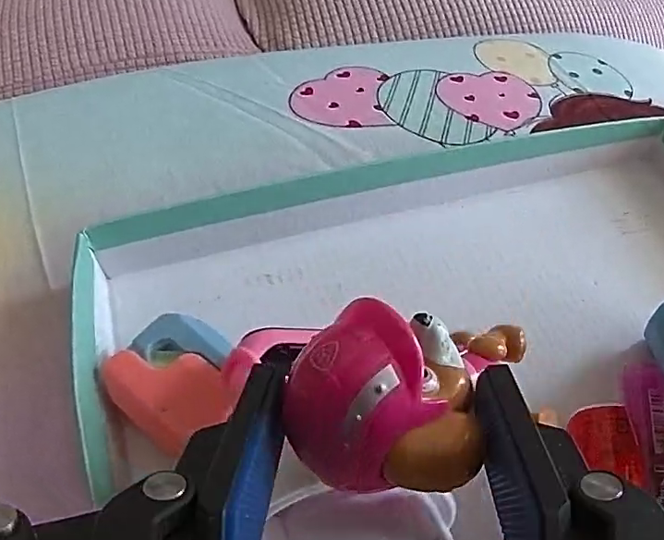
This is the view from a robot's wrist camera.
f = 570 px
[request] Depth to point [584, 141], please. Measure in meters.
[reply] It's 0.250 m away.
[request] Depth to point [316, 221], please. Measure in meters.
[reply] It's 0.232 m away.
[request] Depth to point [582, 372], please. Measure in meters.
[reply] It's 0.202 m away.
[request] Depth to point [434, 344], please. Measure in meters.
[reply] It's 0.105 m away.
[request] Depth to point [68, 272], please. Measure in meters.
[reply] It's 0.221 m away.
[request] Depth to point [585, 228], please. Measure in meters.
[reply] It's 0.244 m away.
